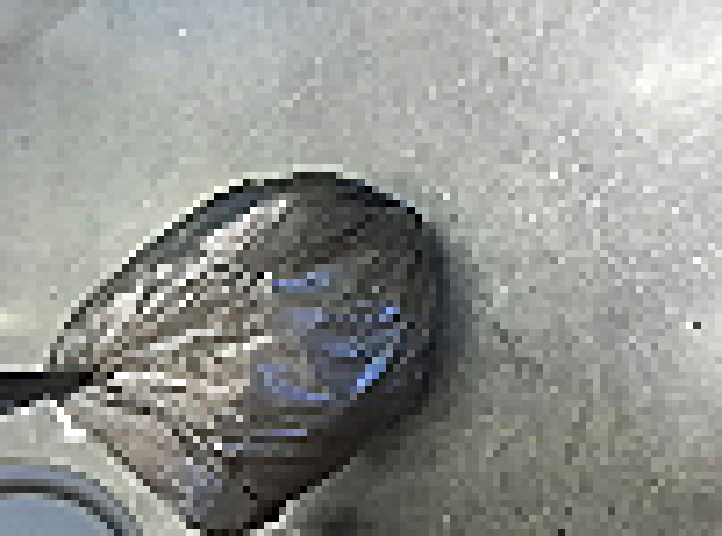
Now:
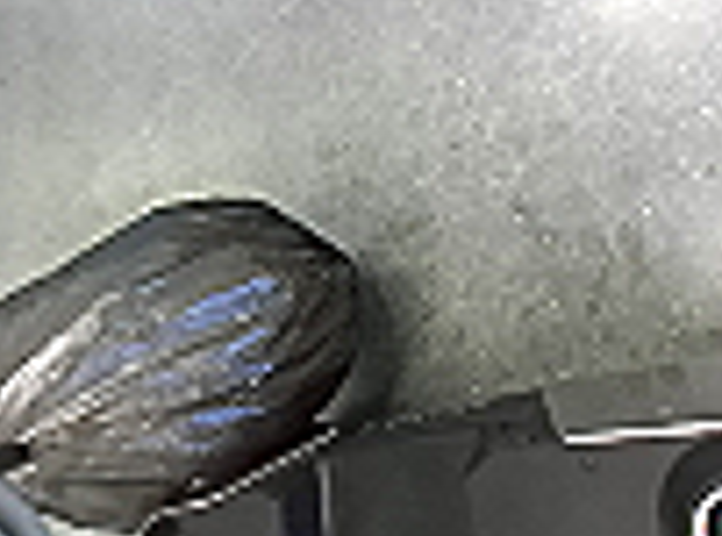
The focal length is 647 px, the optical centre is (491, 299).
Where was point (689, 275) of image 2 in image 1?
[673, 432]
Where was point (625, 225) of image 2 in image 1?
[608, 368]
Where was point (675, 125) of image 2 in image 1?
[664, 269]
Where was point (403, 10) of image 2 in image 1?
[398, 118]
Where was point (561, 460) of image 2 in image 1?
out of view
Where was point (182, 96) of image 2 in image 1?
[184, 176]
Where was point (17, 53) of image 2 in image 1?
[41, 116]
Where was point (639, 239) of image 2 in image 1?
[622, 386]
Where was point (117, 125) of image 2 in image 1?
[123, 196]
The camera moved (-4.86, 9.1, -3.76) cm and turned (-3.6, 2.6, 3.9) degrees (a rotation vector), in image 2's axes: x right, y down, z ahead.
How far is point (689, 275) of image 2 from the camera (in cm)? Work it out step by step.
In image 1: (673, 432)
Lens distortion: small
With the camera's turn undone = (673, 432) rotated by (3.6, -2.6, -3.9) degrees = (647, 377)
Parallax in y = 377 − 275 = 102 px
Pixels from centre = 377 − 299 = 78 px
Depth = (focal length × move down − pixels from centre × move ahead) ÷ parallax = (647 × 9.1 − 78 × (-3.76)) ÷ 102 = (5887.7 − (-293.28)) ÷ 102 = 6180.98 ÷ 102 = 60.6 cm
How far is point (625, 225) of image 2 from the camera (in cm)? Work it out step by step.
In image 1: (608, 368)
Lens distortion: small
With the camera's turn undone = (608, 368) rotated by (3.6, -2.6, -3.9) degrees = (580, 320)
Parallax in y = 320 − 225 = 95 px
Pixels from centre = 320 − 299 = 21 px
Depth = (focal length × move down − pixels from centre × move ahead) ÷ parallax = (647 × 9.1 − 21 × (-3.76)) ÷ 95 = (5887.7 − (-78.96)) ÷ 95 = 5966.66 ÷ 95 = 62.8 cm
